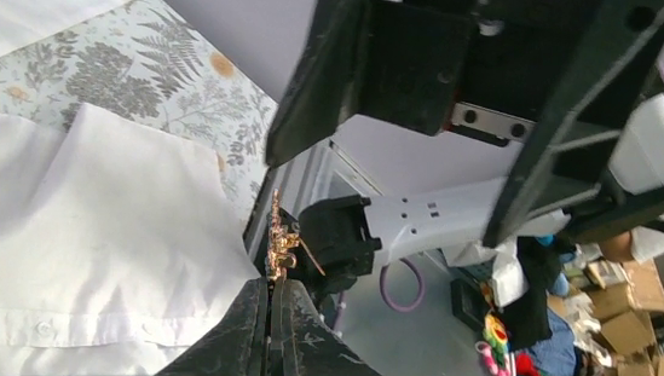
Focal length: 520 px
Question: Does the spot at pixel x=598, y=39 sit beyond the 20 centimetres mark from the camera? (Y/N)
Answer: N.

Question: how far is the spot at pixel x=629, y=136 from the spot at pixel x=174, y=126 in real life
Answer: I get 45.9 centimetres.

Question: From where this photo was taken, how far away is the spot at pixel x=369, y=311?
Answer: Somewhere near 71.6 centimetres.

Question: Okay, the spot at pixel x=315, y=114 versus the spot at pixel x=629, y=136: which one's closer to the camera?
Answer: The spot at pixel x=315, y=114 is nearer the lens.

